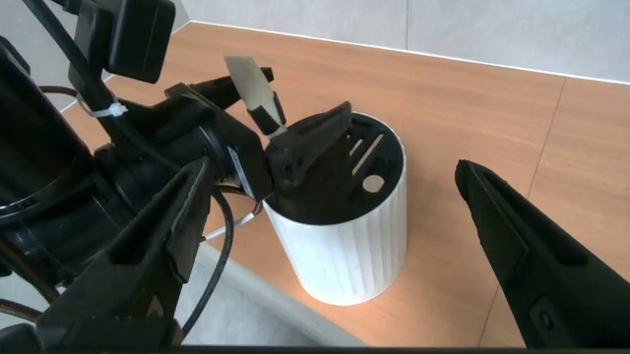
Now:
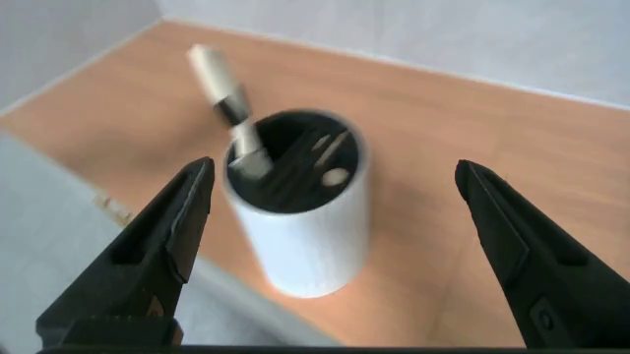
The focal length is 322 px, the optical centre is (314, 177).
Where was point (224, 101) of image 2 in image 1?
[257, 111]
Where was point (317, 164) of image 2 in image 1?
[354, 171]
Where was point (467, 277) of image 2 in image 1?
hidden
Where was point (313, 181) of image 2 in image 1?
[350, 190]
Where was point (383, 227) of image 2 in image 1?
[420, 231]
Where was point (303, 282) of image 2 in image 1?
[340, 290]
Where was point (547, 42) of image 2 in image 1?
[601, 25]
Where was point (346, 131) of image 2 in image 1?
[381, 135]
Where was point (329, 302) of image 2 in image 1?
[366, 309]
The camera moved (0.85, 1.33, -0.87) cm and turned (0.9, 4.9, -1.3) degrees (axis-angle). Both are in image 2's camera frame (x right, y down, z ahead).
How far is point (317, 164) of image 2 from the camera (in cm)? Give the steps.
Same point in image 1: (354, 171)
Lens distortion: small
With the camera's turn undone = (354, 171) rotated by (-0.9, -4.9, 1.3) degrees = (326, 177)
Shift in y = 177 - 164 = 13 px
Pixels from centre = 177 - 177 = 0 px
Depth = (focal length * move down - pixels from centre * move ahead) / shift = (322 * 1.33 - 0 * (-0.87)) / 13 = (428.26 - 0) / 13 = 428.26 / 13 = 32.9 cm
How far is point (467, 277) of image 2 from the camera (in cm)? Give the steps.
Same point in image 1: hidden, so can't triangulate
Depth: about 42.6 cm
